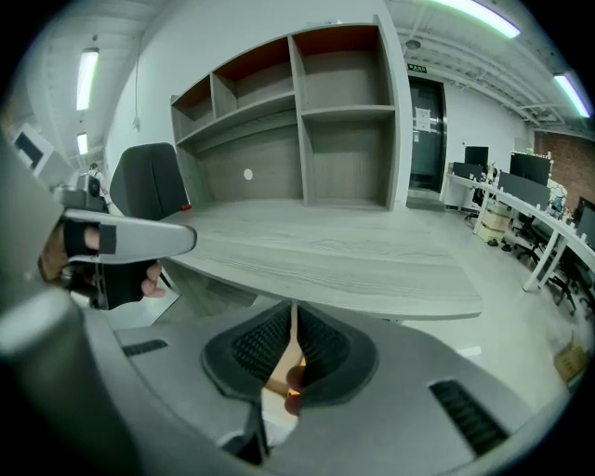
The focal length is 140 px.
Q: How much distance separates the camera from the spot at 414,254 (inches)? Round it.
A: 8 in.
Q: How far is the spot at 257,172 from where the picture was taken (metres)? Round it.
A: 0.58 m.
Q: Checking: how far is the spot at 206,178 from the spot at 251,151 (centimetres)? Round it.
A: 34 cm.
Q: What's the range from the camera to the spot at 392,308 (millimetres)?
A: 124 mm.
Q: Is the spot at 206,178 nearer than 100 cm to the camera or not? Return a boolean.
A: True
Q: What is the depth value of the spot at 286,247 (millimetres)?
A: 250 mm.
